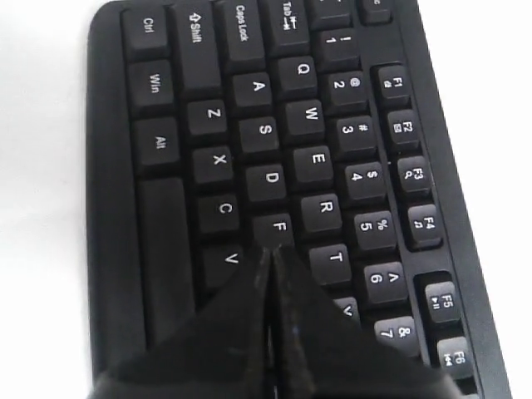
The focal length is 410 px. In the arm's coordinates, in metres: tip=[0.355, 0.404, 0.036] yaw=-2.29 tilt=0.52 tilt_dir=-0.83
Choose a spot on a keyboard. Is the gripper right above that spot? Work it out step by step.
Keyboard: pixel (263, 122)
Going straight down, the gripper lands at: (263, 289)
Offset right in the picture ≈ -0.001 m
Offset up in the picture ≈ 0.063 m
Picture right, in the arm's axes = (cos(yaw), sin(yaw)) = (cos(-2.29), sin(-2.29)) = (-0.659, -0.752)
Picture up, in the arm's axes = (-sin(yaw), cos(yaw)) = (0.752, -0.659)
Move = offset right × picture right + offset up × picture up = -0.001 × (-0.659, -0.752) + 0.063 × (0.752, -0.659) = (0.048, -0.041) m
Goal = tip + move = (0.355, 0.404) + (0.048, -0.041) = (0.403, 0.363) m
Length of the move = √(0.048² + (-0.041)²) = 0.063 m
Lined up (within 0.02 m)? 0.063 ≥ 0.02, so no
